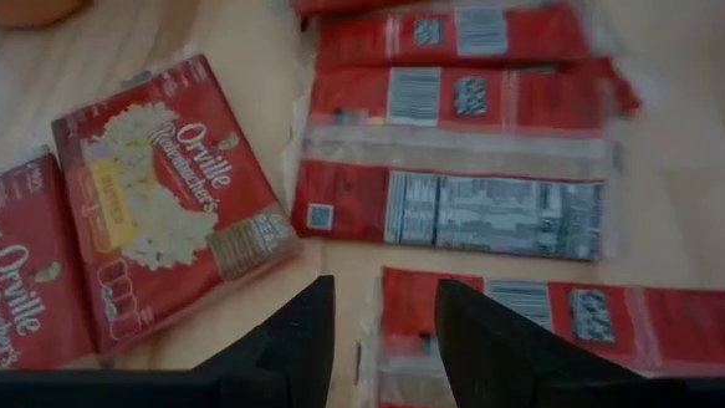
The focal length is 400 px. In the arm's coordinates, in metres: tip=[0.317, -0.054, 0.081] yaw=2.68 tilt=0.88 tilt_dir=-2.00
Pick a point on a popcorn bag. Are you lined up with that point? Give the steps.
Popcorn bag: at (184, 229)
Going straight down, the gripper lands at: (387, 363)
Offset right in the picture ≈ -0.102 m
Offset up in the picture ≈ 0.066 m
Picture right, in the arm's axes = (cos(yaw), sin(yaw)) = (cos(2.68), sin(2.68)) = (-0.895, 0.445)
Picture up, in the arm's axes = (-sin(yaw), cos(yaw)) = (-0.445, -0.895)
Move = offset right · picture right + offset up · picture up = -0.102 · (-0.895, 0.445) + 0.066 · (-0.445, -0.895) = (0.062, -0.104) m
Target = tip + move = (0.317, -0.054) + (0.062, -0.104) = (0.379, -0.158) m
Length of the move = √(0.062² + (-0.104)²) = 0.121 m
Lined up (within 0.02 m)? 0.121 ≥ 0.02, so no
